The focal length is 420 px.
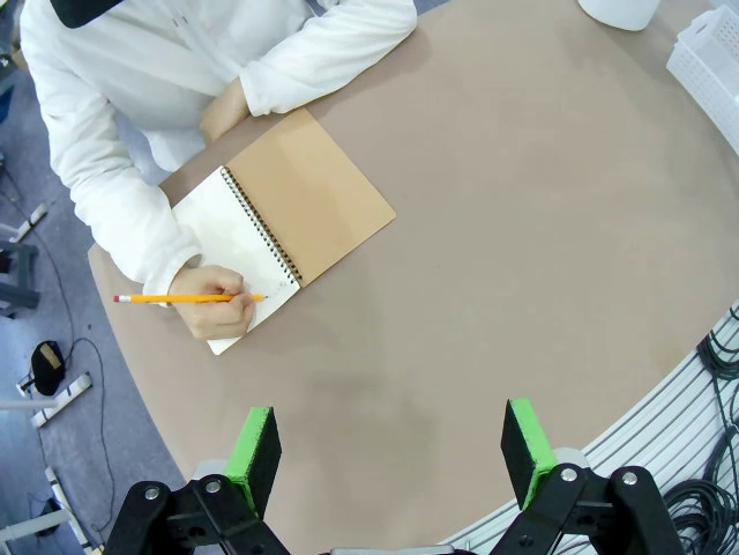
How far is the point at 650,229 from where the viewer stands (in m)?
0.437

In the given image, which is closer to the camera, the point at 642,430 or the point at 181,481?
the point at 642,430

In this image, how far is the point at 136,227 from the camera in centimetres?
46.0

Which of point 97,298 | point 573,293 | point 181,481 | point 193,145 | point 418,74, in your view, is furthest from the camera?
point 97,298

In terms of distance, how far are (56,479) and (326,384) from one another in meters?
1.931

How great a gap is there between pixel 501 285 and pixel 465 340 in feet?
0.246

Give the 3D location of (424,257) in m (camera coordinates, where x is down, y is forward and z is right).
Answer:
(-0.029, 0.477, 0.067)

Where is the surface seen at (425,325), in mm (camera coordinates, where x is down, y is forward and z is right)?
(48, 465, 67)

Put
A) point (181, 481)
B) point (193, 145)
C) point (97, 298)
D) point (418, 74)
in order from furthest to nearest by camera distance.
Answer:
point (97, 298), point (181, 481), point (193, 145), point (418, 74)

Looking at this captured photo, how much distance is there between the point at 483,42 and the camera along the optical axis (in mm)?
509

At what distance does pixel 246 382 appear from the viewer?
487mm

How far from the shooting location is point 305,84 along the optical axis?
497 millimetres

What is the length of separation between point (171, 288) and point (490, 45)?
52.9 cm

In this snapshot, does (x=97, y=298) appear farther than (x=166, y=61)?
Yes

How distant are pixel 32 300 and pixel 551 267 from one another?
212.5 centimetres

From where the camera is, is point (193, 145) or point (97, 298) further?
point (97, 298)

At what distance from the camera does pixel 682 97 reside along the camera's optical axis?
0.451 metres

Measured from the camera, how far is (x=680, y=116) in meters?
0.449

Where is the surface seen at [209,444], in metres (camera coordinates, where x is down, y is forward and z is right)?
(0.207, 0.483, -0.200)

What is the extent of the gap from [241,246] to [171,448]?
28.7cm

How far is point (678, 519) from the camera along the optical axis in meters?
0.474

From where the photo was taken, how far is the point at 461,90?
0.502 m

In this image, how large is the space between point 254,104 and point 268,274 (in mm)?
223
